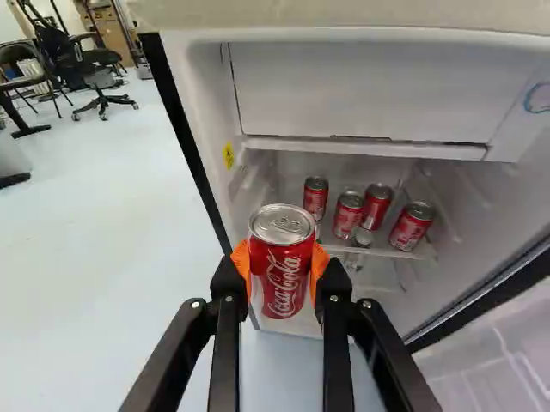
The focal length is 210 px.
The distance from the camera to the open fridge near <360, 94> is 23.1 centimeters.
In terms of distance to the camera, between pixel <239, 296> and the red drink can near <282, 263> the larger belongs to the red drink can near <282, 263>.
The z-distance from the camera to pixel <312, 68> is 21.5 centimeters.
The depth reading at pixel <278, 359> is 64.0 centimeters.
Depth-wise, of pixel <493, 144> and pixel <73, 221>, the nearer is pixel <493, 144>.
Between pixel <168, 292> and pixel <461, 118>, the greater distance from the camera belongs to pixel <168, 292>.
